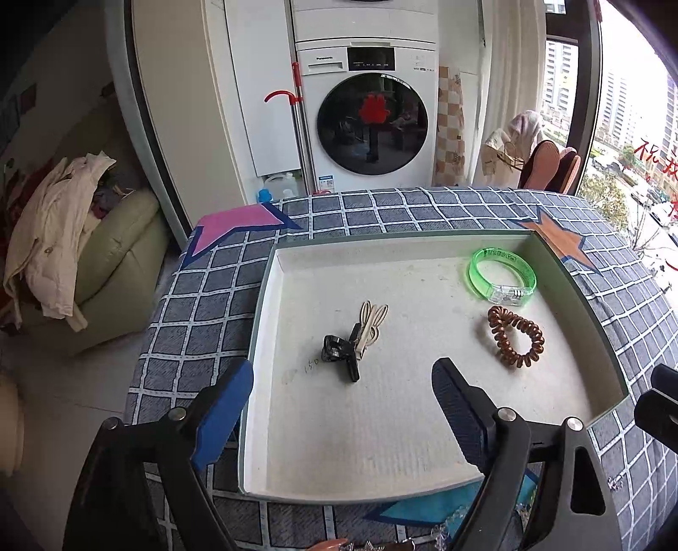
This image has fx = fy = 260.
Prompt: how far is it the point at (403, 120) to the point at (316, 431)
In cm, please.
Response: About 119.4 cm.

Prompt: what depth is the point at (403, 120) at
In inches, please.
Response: About 37.6 in.

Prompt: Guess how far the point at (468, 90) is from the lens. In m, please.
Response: About 0.939 m.

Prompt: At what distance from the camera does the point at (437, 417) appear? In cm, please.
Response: About 15.5 cm.

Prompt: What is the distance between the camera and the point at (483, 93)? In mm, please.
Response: About 945 mm.

